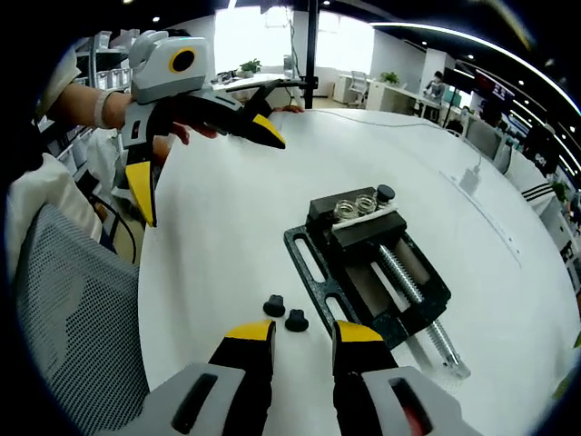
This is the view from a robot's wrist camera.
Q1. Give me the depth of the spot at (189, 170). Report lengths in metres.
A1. 0.30

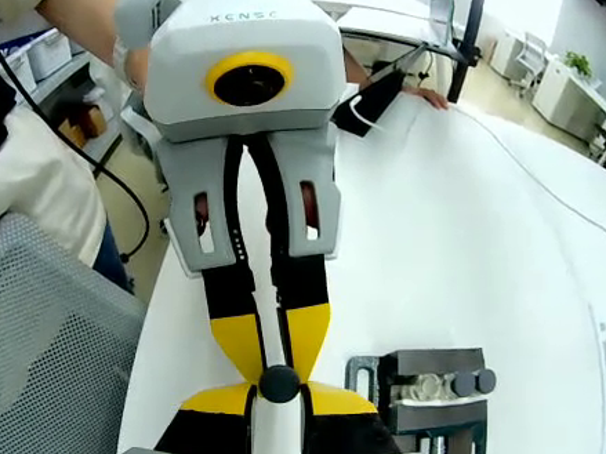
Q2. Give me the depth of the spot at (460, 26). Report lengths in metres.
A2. 0.61

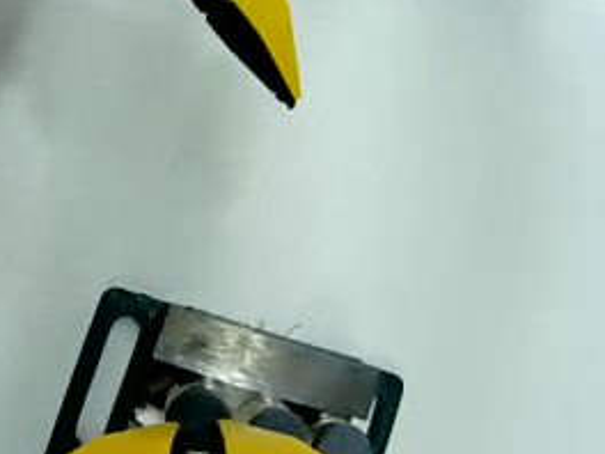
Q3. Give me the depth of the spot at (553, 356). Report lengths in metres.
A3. 0.24

